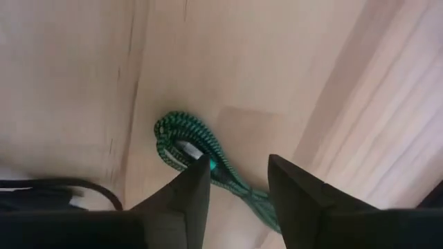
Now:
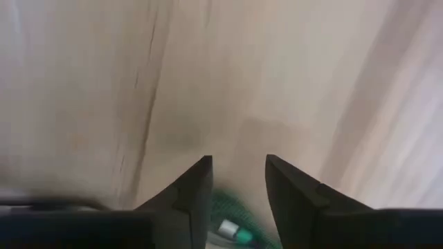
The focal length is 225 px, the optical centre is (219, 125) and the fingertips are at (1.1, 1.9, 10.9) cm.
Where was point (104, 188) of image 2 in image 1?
[96, 168]
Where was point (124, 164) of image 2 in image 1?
[113, 145]
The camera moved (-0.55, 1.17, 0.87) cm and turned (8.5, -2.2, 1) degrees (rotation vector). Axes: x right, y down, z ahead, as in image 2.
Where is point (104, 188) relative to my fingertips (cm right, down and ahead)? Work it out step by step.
Same point in image 1: (96, 168)
Lens distortion: small
Without the rotation = (96, 168) rotated by (-8.5, 2.2, -1) degrees = (103, 205)
Disparity in y = 205 - 188 = 17 px
Pixels from centre = 205 - 125 = 80 px
Depth = (focal length * move down - pixels from centre * move ahead) / disparity = (225 * 1.17 - 80 * 0.87) / 17 = (263.25 - 69.6) / 17 = 193.65 / 17 = 11.4 cm
Right of the camera = (x - centre x) * depth / focal length = (104 - 219) * 11.4 / 225 = -5.8 cm
Down from the camera = (y - centre y) * depth / focal length = (188 - 125) * 11.4 / 225 = 3.2 cm
From the fingertips = (right, down, depth) - fingertips = (-5.8, 3.2, 11.4) - (1.1, 1.9, 10.9) = (-6.9, 1.3, 0.5) cm
Is that point where the fingertips would close? no
